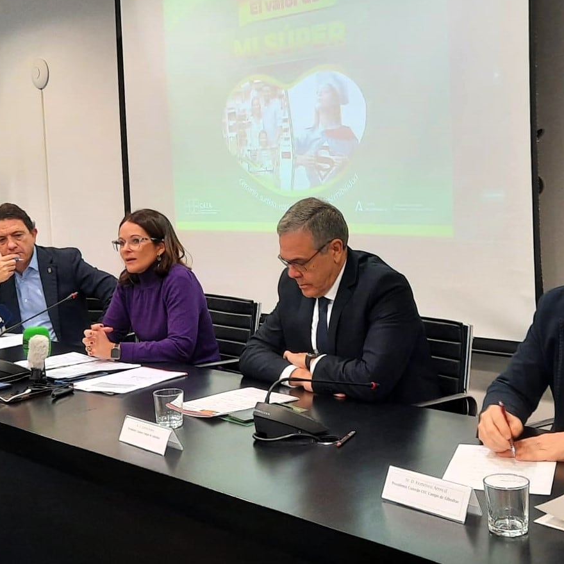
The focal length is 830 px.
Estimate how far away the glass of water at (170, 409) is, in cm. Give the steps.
Opposite edges: (168, 388), (169, 428)
Physical span across the view ≈ 9.0 cm
Apparent span = √((169 − 168)² + (428 − 388)²) = 40 px
Depth = focal length × physical span ÷ apparent span = 830 × 9.0 ÷ 40 = 186.8 cm
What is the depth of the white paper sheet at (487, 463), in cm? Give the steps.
Opposite edges: (450, 460), (552, 484)
Physical span across the view ≈ 18.5 cm
Apparent span = √((552 − 450)² + (484 − 460)²) = 105 px
Depth = focal length × physical span ÷ apparent span = 830 × 18.5 ÷ 105 = 146.2 cm
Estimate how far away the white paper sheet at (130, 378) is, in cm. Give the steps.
Opposite edges: (73, 387), (186, 373)
Physical span across the view ≈ 31.6 cm
Apparent span = √((186 − 73)² + (387 − 373)²) = 114 px
Depth = focal length × physical span ÷ apparent span = 830 × 31.6 ÷ 114 = 230.1 cm
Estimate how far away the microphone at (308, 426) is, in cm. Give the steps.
Opposite edges: (256, 439), (377, 385)
Physical span across the view ≈ 27.2 cm
Apparent span = √((377 − 256)² + (439 − 385)²) = 133 px
Depth = focal length × physical span ÷ apparent span = 830 × 27.2 ÷ 133 = 169.7 cm
